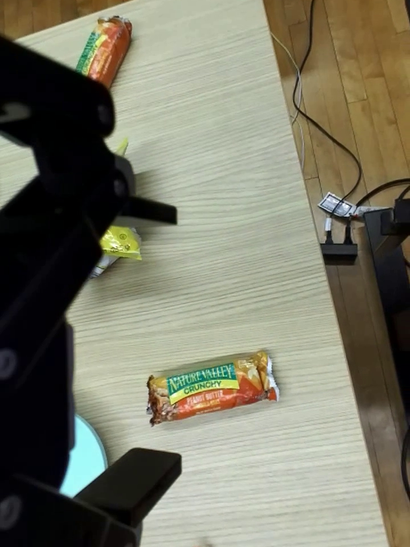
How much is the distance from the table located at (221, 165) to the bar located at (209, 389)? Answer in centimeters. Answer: 23.2 cm or so.
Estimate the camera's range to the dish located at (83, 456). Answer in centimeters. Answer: 42.3 cm, roughly.
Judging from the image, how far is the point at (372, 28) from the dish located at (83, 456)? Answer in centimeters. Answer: roughly 131.2 cm
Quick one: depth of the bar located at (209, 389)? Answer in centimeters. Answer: Maybe 38.3 cm.
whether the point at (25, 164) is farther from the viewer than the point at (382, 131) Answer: No
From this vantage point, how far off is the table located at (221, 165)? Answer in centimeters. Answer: About 44.8 cm from the camera.
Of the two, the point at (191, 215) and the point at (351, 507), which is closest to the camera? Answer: The point at (351, 507) sits closer.
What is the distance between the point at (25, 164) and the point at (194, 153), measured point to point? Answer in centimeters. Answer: Just about 21.3 cm.
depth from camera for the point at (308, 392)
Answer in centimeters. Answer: I'd say 38.9 cm.
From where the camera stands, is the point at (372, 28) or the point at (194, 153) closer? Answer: The point at (194, 153), I think.
